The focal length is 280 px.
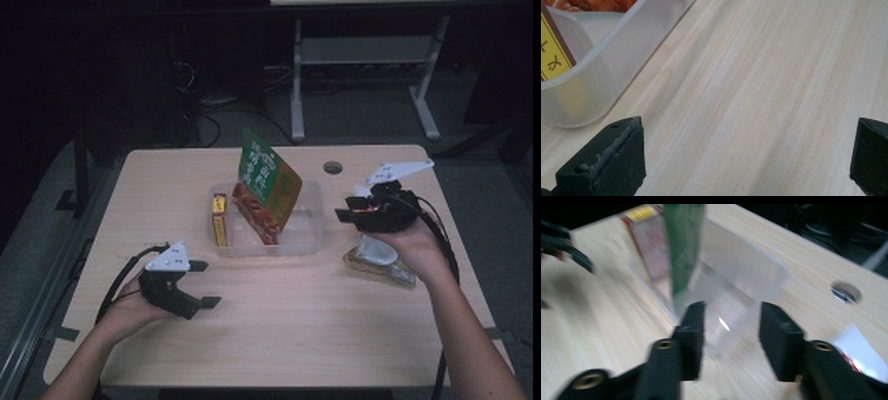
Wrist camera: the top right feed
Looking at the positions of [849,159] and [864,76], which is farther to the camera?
[864,76]

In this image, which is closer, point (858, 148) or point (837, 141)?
point (858, 148)

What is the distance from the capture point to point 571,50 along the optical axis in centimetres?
15.0

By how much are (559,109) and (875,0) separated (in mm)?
247

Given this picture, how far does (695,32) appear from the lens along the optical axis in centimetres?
21.6

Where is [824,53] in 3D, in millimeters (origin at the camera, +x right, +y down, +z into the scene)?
(79, -32, 203)

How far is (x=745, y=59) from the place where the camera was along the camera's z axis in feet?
0.656

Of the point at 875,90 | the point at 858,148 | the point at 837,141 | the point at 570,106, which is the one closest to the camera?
the point at 858,148

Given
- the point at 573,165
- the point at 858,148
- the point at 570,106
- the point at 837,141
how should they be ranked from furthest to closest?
1. the point at 837,141
2. the point at 570,106
3. the point at 858,148
4. the point at 573,165

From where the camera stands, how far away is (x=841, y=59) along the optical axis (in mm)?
199

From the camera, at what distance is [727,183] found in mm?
149

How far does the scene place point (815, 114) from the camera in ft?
0.570

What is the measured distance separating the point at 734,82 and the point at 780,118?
0.038 meters

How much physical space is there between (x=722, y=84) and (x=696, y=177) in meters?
0.065

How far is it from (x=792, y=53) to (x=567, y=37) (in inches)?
5.56

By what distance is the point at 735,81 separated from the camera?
18.9 centimetres

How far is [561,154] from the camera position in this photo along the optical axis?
0.160 metres

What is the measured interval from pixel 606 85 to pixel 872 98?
16.3 centimetres

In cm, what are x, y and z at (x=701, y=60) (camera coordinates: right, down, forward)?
(-0.8, -2.6, 20.0)

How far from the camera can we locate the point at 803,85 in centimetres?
18.7

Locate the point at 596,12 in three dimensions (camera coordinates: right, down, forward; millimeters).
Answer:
(-91, -66, 226)

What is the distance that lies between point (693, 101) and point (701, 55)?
0.129 feet
